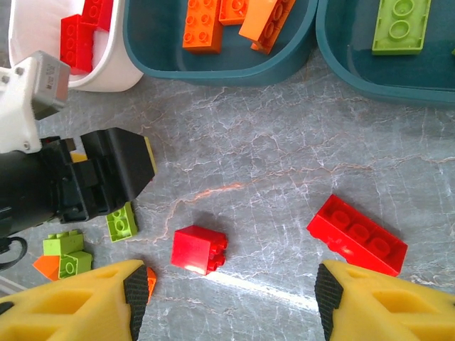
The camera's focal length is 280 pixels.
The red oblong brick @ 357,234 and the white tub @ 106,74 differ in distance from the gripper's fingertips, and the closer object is the red oblong brick.
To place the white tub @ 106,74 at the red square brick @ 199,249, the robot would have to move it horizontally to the right in the image.
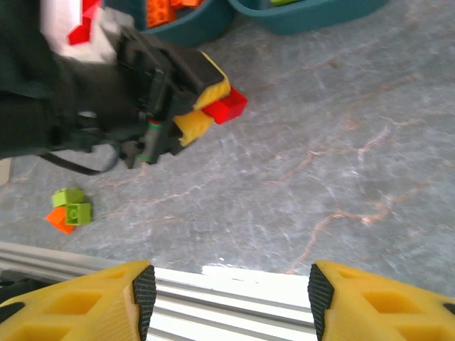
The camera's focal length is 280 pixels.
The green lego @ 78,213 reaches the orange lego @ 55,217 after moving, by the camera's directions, 0.043 m left, 0.008 m down and 0.013 m forward.
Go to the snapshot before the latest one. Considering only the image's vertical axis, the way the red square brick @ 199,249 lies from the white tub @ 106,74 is down.
